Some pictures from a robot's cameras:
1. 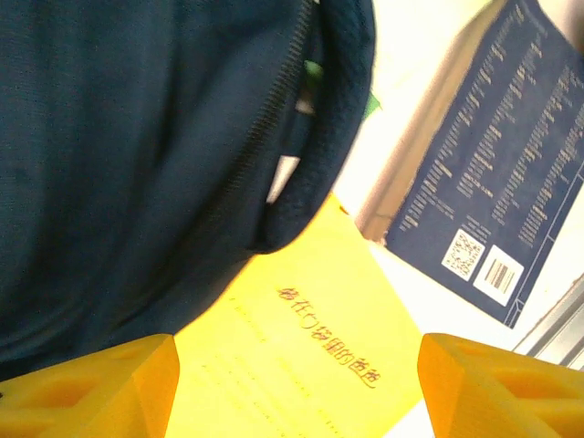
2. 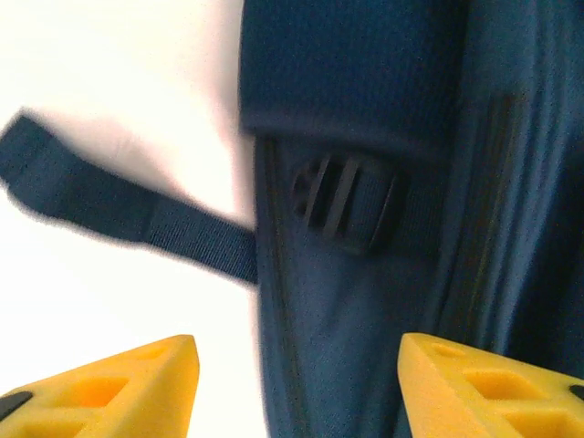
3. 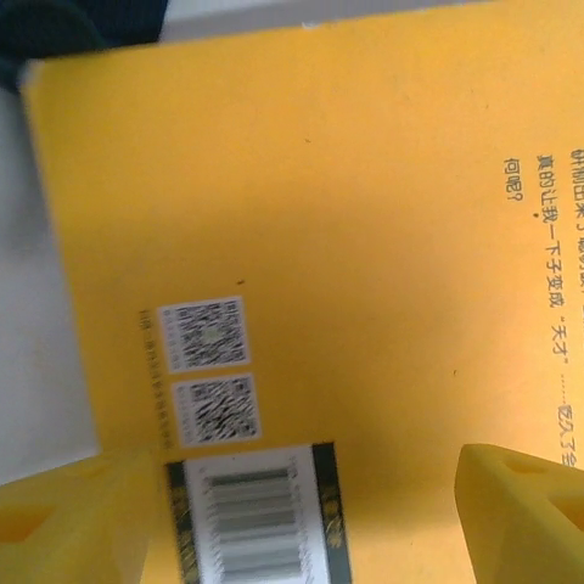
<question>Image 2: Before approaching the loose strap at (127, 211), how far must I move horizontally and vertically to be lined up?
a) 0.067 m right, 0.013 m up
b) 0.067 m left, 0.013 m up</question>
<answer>b</answer>
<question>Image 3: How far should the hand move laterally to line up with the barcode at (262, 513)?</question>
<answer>0.009 m left</answer>
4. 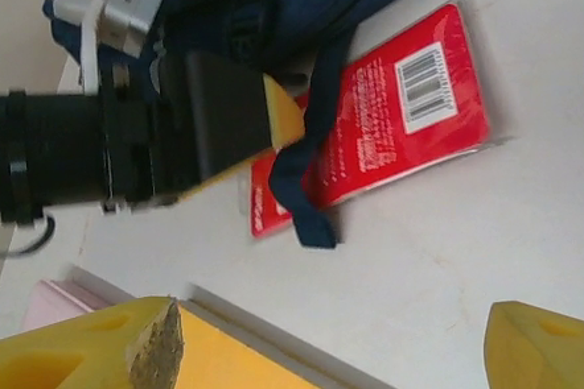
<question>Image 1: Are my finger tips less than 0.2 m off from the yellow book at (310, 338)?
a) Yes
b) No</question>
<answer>a</answer>
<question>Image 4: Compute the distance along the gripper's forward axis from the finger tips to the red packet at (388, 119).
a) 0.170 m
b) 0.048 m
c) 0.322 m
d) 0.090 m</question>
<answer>a</answer>
